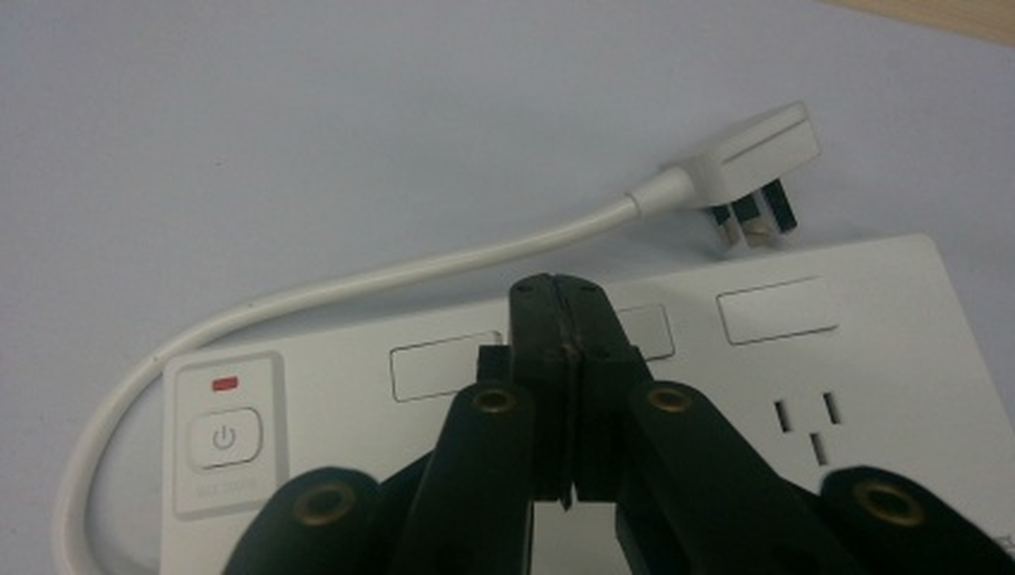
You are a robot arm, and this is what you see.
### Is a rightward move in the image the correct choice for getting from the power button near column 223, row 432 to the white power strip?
yes

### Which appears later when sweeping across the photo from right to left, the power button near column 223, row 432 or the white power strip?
the power button

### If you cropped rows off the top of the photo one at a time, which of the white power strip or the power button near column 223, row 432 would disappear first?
the white power strip

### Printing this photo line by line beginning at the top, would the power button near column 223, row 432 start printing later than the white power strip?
yes

